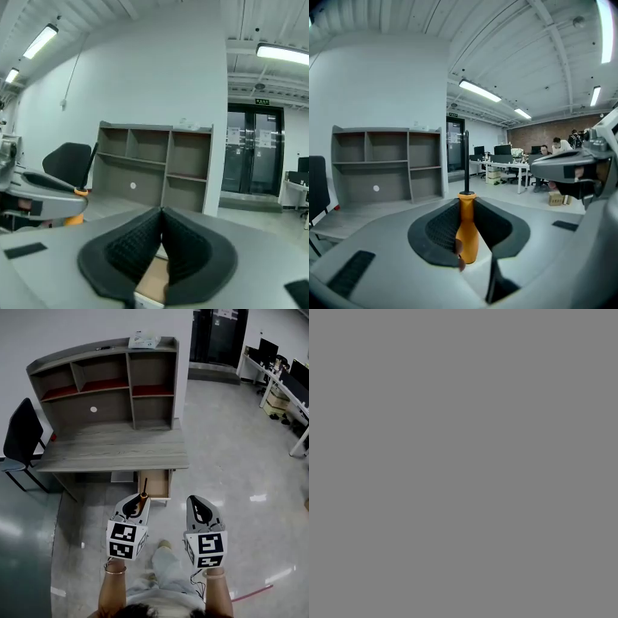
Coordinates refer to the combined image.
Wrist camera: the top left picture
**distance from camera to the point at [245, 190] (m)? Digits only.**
2.888

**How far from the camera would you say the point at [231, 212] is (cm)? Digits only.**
244.7

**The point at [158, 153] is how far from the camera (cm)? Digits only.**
95.2

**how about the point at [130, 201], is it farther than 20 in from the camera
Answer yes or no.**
yes

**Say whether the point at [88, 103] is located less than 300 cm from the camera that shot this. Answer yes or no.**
yes

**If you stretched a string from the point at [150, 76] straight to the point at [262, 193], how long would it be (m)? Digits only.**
3.710

